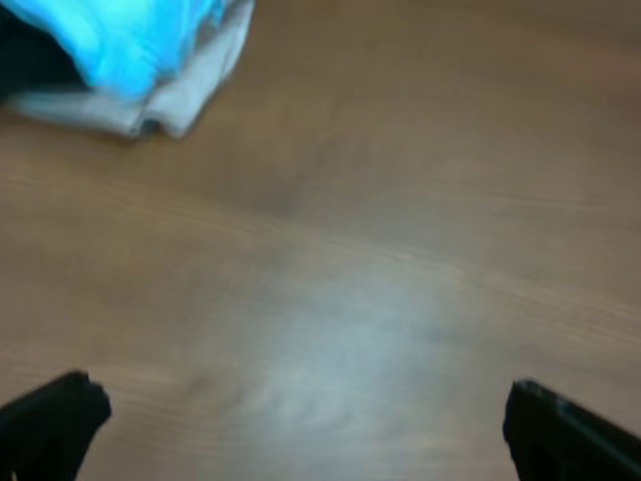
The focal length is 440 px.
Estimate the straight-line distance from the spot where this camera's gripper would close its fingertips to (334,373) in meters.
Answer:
0.301

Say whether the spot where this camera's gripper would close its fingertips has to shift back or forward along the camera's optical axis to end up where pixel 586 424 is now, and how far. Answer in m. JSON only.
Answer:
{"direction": "back", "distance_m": 0.022}

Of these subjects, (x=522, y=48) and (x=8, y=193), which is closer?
(x=8, y=193)

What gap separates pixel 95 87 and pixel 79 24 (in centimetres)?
4.8

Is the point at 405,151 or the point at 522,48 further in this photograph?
the point at 522,48

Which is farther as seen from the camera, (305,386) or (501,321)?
(501,321)

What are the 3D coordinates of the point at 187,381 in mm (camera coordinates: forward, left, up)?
(362, 113, -119)

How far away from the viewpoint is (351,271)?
0.421 m

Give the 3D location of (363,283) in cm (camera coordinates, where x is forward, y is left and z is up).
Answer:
(41.8, -4.1, -4.2)

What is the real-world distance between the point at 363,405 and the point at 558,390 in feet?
0.613

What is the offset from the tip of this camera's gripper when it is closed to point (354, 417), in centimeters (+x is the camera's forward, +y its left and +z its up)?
(27.8, -3.4, -11.8)

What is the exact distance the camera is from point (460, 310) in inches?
16.70

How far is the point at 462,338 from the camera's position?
1.359 ft

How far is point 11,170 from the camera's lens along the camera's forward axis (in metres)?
0.403

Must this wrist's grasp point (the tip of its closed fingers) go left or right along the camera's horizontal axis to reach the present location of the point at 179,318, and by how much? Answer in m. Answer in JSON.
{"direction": "left", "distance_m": 0.120}

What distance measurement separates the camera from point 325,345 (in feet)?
1.285

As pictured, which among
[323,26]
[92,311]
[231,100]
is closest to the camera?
[92,311]

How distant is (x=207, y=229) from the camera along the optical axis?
1.358 feet

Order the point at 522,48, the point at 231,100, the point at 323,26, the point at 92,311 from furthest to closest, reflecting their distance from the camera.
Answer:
the point at 522,48
the point at 323,26
the point at 231,100
the point at 92,311

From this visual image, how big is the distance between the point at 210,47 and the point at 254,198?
0.172 m

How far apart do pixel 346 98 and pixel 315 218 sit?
0.513 ft

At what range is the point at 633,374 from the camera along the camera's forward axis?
428 millimetres

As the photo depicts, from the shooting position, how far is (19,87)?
14.65 inches

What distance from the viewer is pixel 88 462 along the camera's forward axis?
328 mm

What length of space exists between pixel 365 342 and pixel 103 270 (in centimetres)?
24.7

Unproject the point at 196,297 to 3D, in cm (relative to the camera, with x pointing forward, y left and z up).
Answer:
(38.9, 11.2, -5.2)

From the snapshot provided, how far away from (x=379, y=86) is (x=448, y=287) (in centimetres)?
24.6
